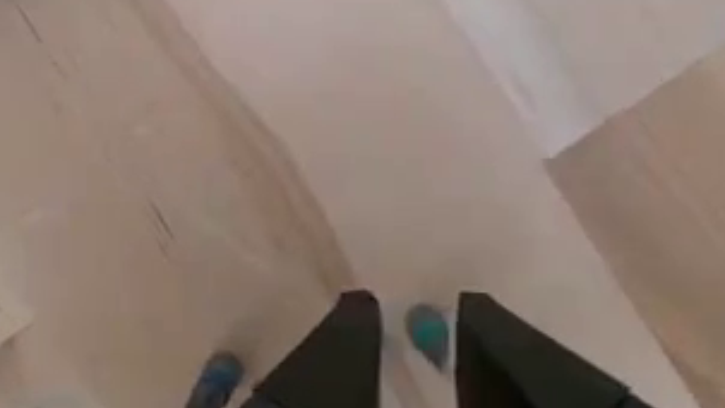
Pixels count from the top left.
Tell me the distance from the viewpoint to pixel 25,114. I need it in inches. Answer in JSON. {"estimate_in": 5.2}
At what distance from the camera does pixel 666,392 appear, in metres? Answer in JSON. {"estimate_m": 0.136}
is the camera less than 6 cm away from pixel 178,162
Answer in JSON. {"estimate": false}
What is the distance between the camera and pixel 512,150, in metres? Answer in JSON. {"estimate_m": 0.134}
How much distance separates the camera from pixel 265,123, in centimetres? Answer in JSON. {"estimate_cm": 13.3}
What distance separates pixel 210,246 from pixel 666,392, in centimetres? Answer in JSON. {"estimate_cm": 8.4}
